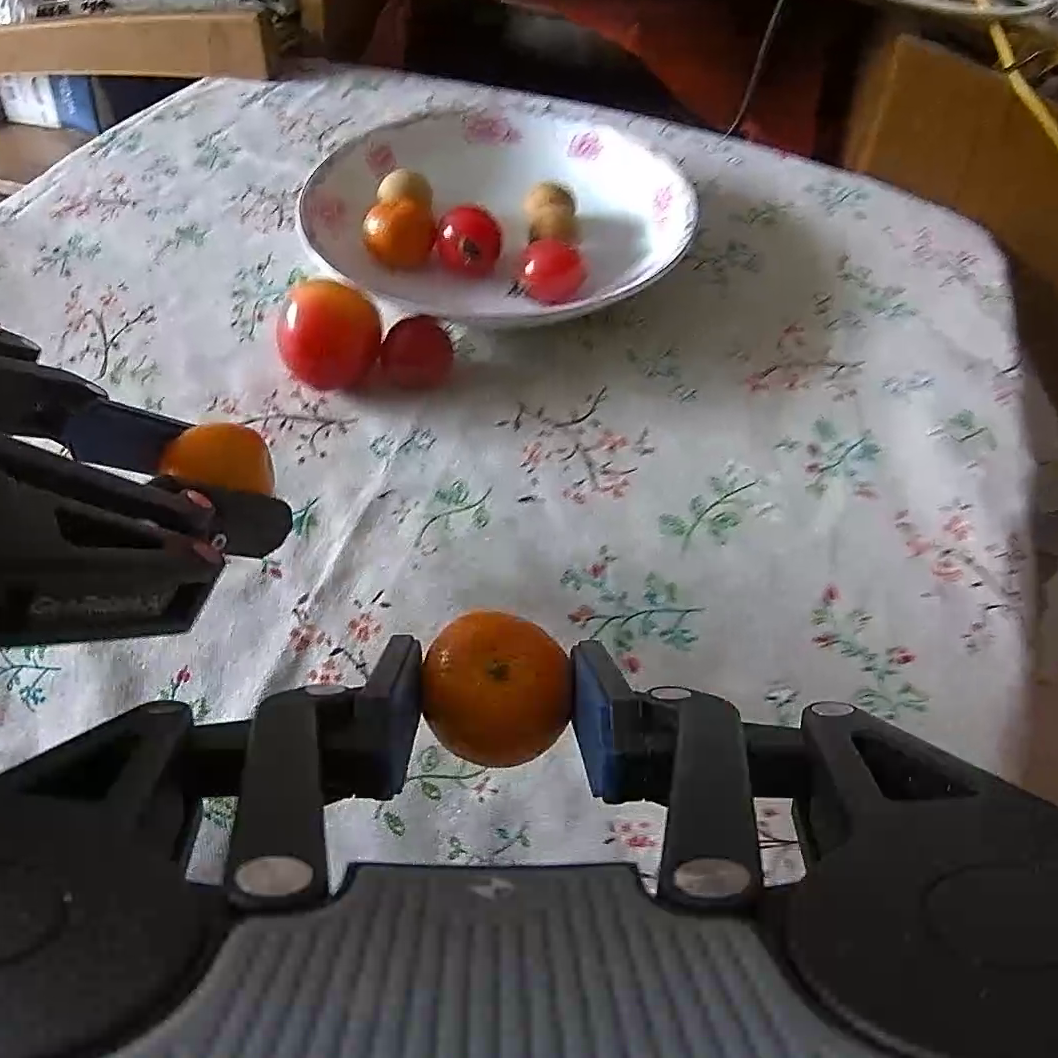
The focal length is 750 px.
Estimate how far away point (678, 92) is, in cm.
46.1
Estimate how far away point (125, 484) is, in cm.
14.2
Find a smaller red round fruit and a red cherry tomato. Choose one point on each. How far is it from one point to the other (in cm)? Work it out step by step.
Smaller red round fruit: at (415, 355), depth: about 28.1 cm
Red cherry tomato: at (471, 238), depth: about 30.5 cm
Offset across the image: about 5.9 cm
Depth offset = 30.5 - 28.1 = 2.4 cm
Distance = sqrt(offset across the image^2 + depth offset^2) = sqrt(5.9^2 + 2.4^2) = 6.4 cm
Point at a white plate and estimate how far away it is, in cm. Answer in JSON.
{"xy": [637, 202], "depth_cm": 34.7}
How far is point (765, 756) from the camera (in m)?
0.086
